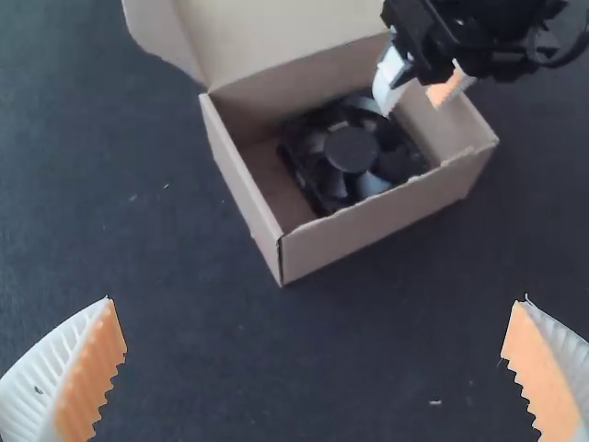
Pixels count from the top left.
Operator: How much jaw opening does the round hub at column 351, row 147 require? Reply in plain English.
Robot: Maybe 4.1 cm.
